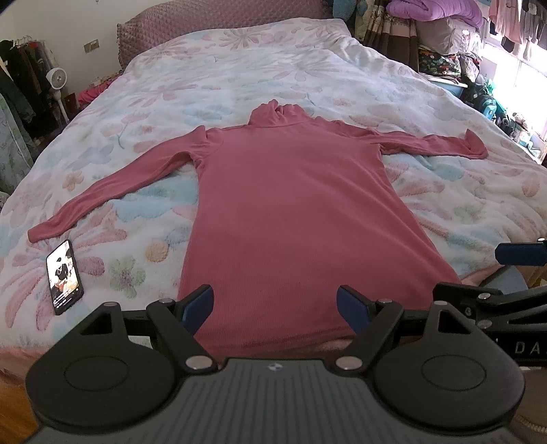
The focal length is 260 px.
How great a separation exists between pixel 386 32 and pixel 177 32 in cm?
166.8

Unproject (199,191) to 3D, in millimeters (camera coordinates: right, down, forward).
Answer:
(-133, -64, 436)

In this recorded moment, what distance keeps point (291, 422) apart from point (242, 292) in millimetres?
268

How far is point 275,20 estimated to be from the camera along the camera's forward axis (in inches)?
62.24

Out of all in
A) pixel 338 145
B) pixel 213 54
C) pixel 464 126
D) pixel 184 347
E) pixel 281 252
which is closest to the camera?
pixel 184 347

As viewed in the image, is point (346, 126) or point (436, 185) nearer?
point (436, 185)

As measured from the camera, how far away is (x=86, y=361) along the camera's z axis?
4.9 cm

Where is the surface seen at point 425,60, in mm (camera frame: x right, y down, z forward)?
(1171, -1302, 1410)

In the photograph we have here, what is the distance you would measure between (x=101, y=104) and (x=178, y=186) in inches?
42.20

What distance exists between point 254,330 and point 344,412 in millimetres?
252

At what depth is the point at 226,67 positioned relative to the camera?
3.590 ft

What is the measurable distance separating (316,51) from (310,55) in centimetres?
8.7

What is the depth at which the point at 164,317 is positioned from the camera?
0.083 m

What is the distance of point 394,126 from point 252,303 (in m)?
0.603

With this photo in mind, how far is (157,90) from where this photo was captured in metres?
0.990

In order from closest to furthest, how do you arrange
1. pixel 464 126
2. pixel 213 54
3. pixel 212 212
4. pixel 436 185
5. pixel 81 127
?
pixel 212 212 → pixel 436 185 → pixel 464 126 → pixel 81 127 → pixel 213 54

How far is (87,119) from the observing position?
882 millimetres

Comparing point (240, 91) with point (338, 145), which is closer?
point (338, 145)

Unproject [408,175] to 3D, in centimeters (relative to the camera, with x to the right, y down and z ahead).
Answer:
(27.0, -10.6, 45.8)

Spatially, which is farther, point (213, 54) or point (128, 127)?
point (213, 54)

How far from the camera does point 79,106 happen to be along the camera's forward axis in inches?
71.31

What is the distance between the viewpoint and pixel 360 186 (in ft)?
1.395

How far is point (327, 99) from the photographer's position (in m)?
0.731
